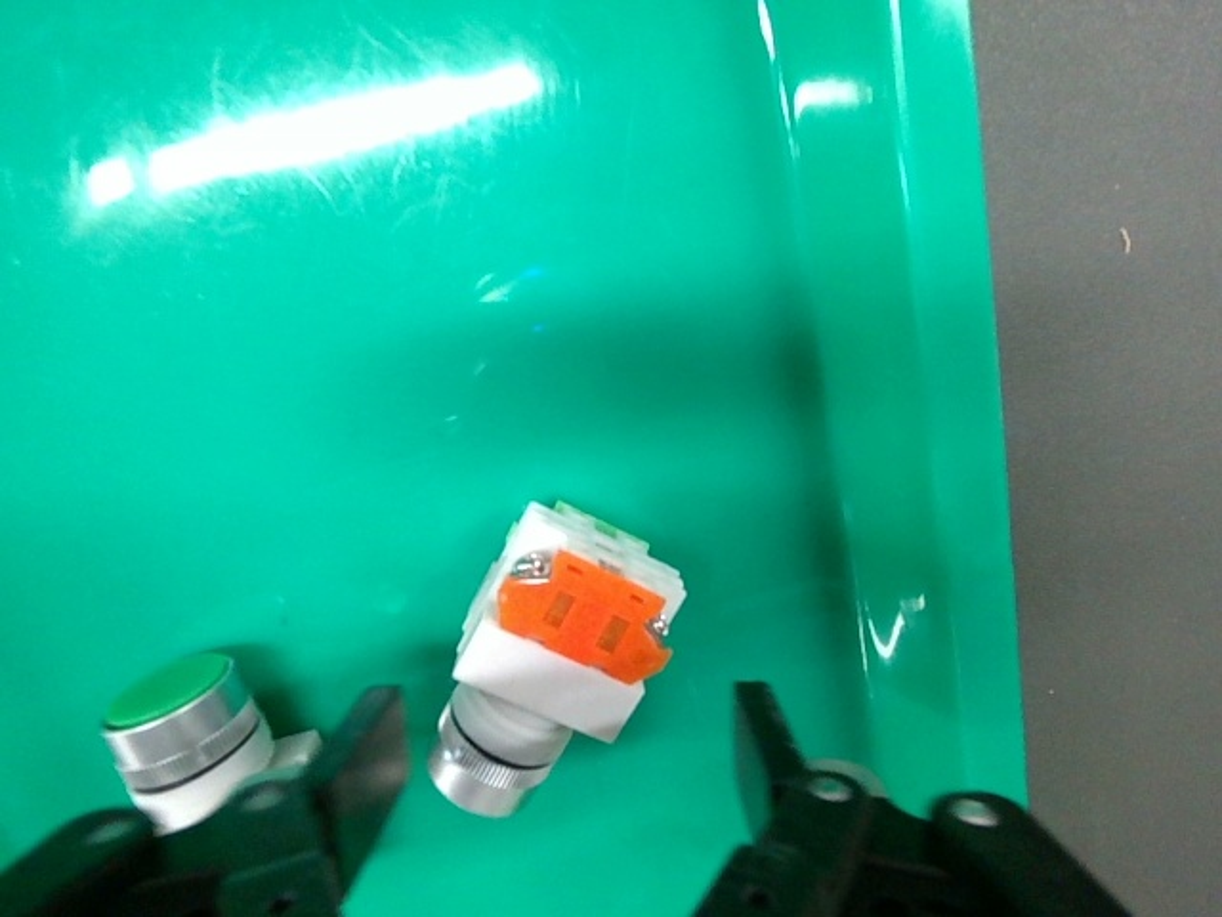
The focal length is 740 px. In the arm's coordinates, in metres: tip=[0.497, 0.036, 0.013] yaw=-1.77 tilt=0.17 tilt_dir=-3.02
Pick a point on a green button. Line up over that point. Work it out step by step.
Green button: at (193, 677)
Spot straight below the gripper: (570, 746)
Error right in the image ≈ -0.082 m
Error up in the image ≈ 0.018 m
Image right, in the arm's axes = (cos(yaw), sin(yaw)) = (cos(-1.77), sin(-1.77)) = (-0.198, -0.980)
Image up, in the arm's axes = (-sin(yaw), cos(yaw)) = (0.980, -0.198)
Move = error right · image right + error up · image up = -0.082 · (-0.198, -0.980) + 0.018 · (0.980, -0.198) = (0.034, 0.077) m
Goal = tip + move = (0.497, 0.036) + (0.034, 0.077) = (0.531, 0.113) m
Length of the move = √(0.034² + 0.077²) = 0.084 m
Lined up to begin with (within 0.02 m)? 0.084 ≥ 0.02, so no
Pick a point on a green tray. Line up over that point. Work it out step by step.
Green tray: at (646, 272)
Spot straight below the gripper: (570, 746)
Error right in the image ≈ 0.019 m
Error up in the image ≈ 0.102 m
Image right, in the arm's axes = (cos(yaw), sin(yaw)) = (cos(-1.77), sin(-1.77)) = (-0.198, -0.980)
Image up, in the arm's axes = (-sin(yaw), cos(yaw)) = (0.980, -0.198)
Move = error right · image right + error up · image up = 0.019 · (-0.198, -0.980) + 0.102 · (0.980, -0.198) = (0.096, -0.039) m
Goal = tip + move = (0.497, 0.036) + (0.096, -0.039) = (0.593, -0.003) m
Length of the move = √(0.096² + (-0.039)²) = 0.104 m
Lined up to begin with (within 0.02 m)? 0.104 ≥ 0.02, so no
